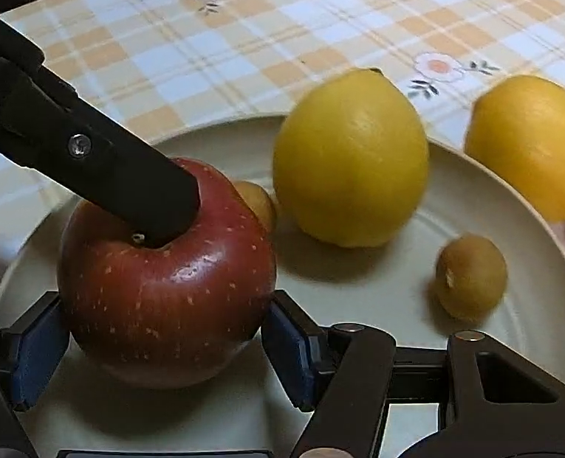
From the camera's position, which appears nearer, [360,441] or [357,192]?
[360,441]

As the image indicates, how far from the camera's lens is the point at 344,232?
0.612ft

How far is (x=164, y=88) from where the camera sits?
282 millimetres

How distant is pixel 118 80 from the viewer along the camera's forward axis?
0.288 m

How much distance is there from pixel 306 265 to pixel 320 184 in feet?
0.121

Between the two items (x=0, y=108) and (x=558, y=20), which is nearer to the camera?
(x=0, y=108)

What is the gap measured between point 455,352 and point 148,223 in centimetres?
6.6

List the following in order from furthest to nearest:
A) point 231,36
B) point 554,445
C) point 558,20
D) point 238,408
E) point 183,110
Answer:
point 558,20, point 231,36, point 183,110, point 238,408, point 554,445

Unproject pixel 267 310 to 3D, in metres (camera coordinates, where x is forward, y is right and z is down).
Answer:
(0.132, -0.003, 0.020)

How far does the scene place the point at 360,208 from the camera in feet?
0.585

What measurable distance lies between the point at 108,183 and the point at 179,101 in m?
0.174

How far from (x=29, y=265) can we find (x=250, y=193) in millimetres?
81

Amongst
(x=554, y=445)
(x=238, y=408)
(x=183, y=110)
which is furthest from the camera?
(x=183, y=110)

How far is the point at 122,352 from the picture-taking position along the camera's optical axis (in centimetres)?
11.5

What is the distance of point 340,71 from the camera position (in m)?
0.295

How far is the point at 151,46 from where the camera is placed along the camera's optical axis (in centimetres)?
31.1

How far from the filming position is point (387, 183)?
6.89 inches

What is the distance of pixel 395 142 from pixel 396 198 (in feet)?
0.059

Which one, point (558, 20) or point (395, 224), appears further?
point (558, 20)

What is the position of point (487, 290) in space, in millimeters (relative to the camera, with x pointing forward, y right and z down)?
(173, 69, 21)

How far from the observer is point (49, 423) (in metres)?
0.158

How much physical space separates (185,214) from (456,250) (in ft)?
0.335

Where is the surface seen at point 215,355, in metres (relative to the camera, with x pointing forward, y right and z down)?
(0.123, -0.015, 0.029)
